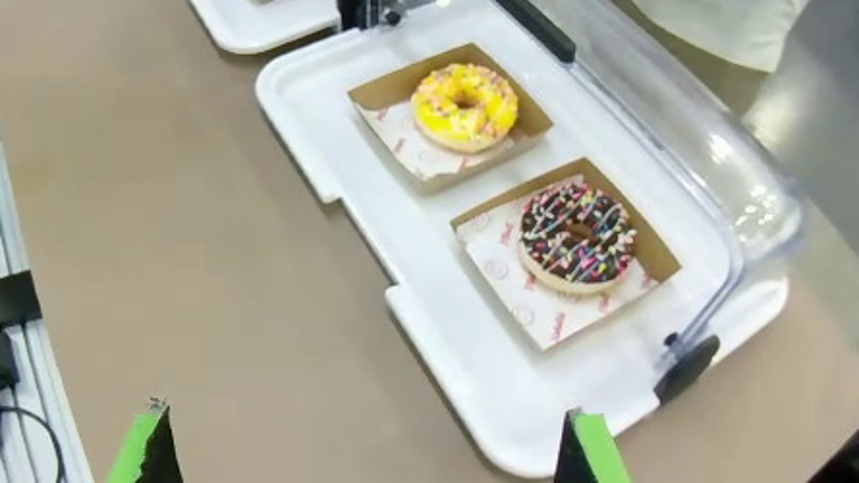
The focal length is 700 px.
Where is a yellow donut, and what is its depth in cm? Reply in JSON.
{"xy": [464, 101], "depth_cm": 63.2}
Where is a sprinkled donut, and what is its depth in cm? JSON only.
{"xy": [580, 232], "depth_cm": 52.7}
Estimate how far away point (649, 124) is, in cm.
38.2
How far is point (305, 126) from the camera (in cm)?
63.8
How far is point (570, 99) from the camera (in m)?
0.639
